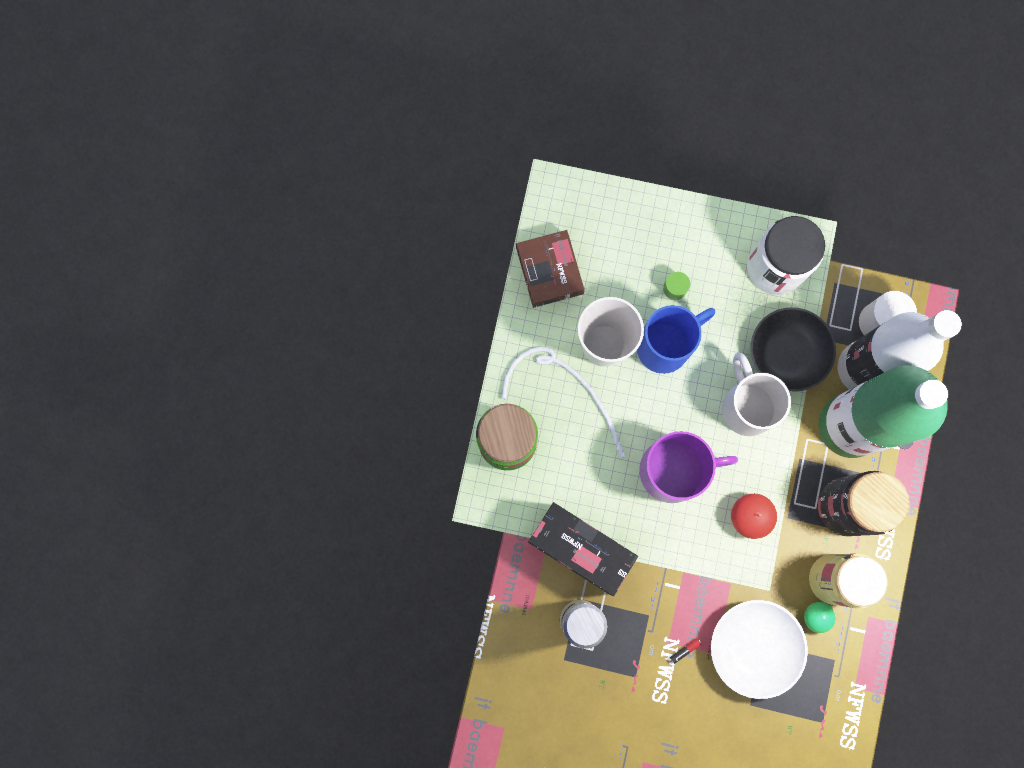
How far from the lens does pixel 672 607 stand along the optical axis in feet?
4.944

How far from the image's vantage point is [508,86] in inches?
91.22

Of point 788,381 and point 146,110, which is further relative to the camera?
point 146,110

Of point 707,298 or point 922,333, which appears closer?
point 922,333

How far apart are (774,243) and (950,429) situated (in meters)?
0.948

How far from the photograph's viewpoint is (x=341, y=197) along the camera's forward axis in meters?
2.284

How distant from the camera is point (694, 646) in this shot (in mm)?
1489

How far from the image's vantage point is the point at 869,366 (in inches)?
56.19

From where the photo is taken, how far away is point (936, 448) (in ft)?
7.228

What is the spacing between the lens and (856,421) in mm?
1376

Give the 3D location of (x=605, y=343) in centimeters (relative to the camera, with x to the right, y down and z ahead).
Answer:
(12.8, -5.5, 155.5)

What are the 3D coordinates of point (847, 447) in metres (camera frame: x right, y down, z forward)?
(0.433, 0.082, 1.470)

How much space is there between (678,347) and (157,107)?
131.8 centimetres

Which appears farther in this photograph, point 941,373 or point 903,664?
point 903,664

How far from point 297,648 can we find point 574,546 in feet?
2.979

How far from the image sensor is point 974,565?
217.0 centimetres

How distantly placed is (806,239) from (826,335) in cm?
15.1

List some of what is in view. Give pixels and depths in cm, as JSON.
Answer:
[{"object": "jar", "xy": [848, 580], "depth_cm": 138.0}, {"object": "battery", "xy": [685, 650], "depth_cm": 148.9}]
